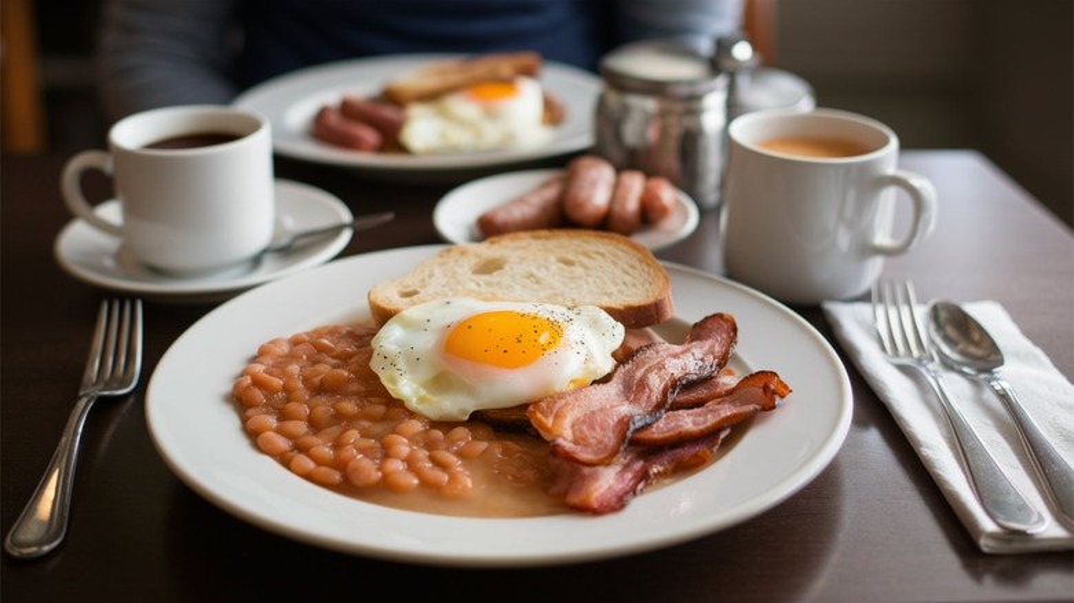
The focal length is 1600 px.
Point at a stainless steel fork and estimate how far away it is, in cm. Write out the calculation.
Location: (970, 446)
Edges: (876, 284), (1022, 532)
Apparent size = √((1022 − 876)² + (532 − 284)²) = 288 px
True size ≈ 11.7 cm
Distance = focal length × true size / apparent size = 1600 × 11.7 / 288 = 65.0 cm
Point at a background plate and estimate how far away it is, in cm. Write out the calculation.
Location: (371, 80)
Edges: (236, 105), (591, 119)
Apparent size = √((591 − 236)² + (119 − 105)²) = 355 px
True size ≈ 22.9 cm
Distance = focal length × true size / apparent size = 1600 × 22.9 / 355 = 103.2 cm
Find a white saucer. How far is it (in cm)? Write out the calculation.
Location: (148, 282)
Edges: (65, 269), (349, 230)
Apparent size = √((349 − 65)² + (269 − 230)²) = 287 px
True size ≈ 14.3 cm
Distance = focal length × true size / apparent size = 1600 × 14.3 / 287 = 79.7 cm
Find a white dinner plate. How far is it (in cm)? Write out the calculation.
Location: (488, 543)
Edges: (152, 421), (840, 443)
Apparent size = √((840 − 152)² + (443 − 421)²) = 688 px
True size ≈ 25.7 cm
Distance = focal length × true size / apparent size = 1600 × 25.7 / 688 = 59.8 cm
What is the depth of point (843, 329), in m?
0.73
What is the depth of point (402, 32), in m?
1.22
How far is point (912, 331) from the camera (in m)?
0.72
